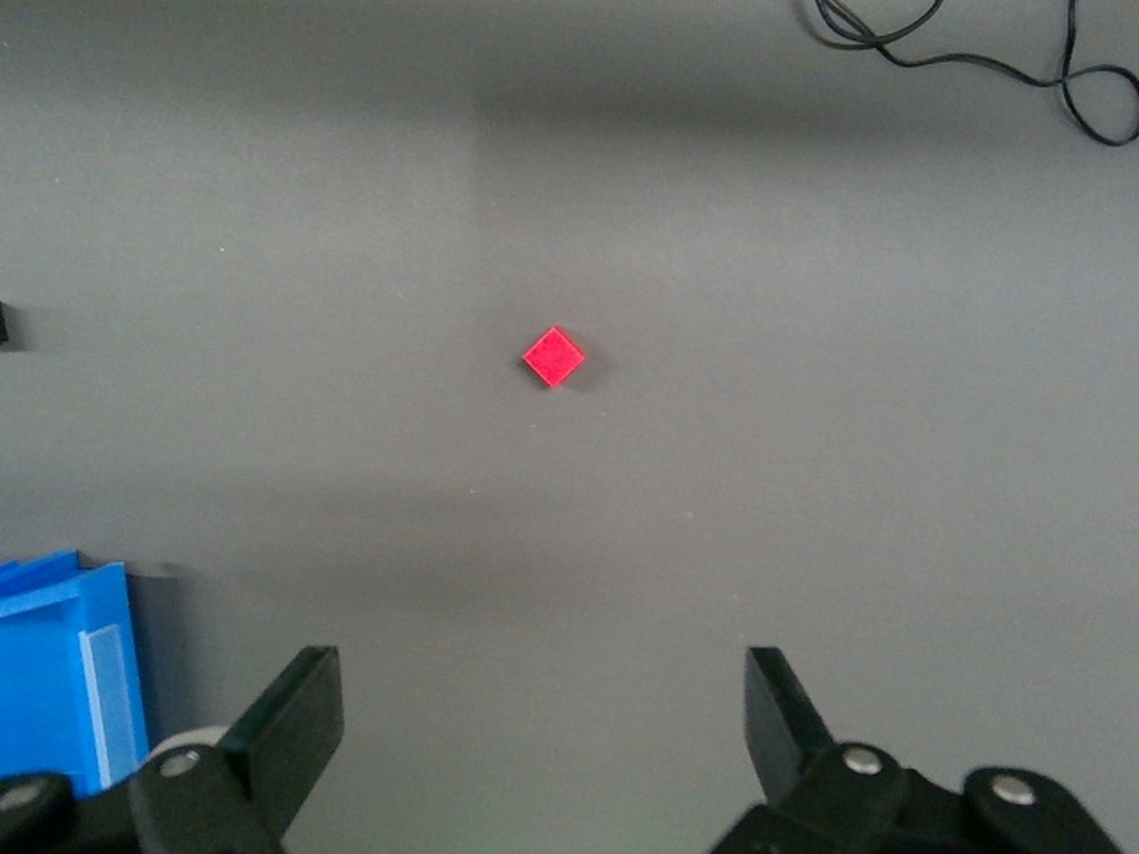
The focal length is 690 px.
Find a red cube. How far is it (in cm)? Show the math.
Pixel: (554, 358)
Edges: (536, 375), (572, 339)
Size in the image = sqrt((572 - 536)^2 + (375 - 339)^2) = 51 px
True size: about 4.3 cm
Depth = focal length * true size / size in the image = 690 * 4.3 / 51 = 58.2 cm
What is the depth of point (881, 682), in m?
0.62
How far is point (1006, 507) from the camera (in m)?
0.59
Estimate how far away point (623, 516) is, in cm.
60.0
